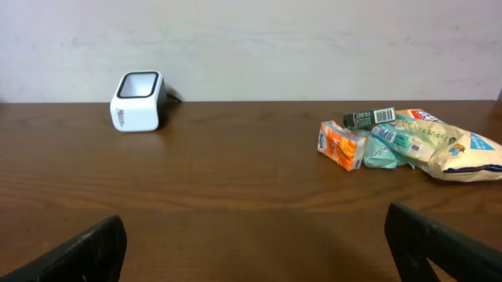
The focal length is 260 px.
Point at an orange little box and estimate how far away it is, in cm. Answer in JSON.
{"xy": [341, 146], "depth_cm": 36.8}
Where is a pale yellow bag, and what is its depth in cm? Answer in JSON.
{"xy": [463, 153], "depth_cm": 30.5}
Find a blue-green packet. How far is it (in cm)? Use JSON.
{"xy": [389, 145], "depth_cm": 36.4}
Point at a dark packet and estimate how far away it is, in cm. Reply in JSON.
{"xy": [369, 117], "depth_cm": 39.1}
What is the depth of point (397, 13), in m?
0.51
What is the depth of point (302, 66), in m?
0.57
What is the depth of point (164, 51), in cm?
56.7
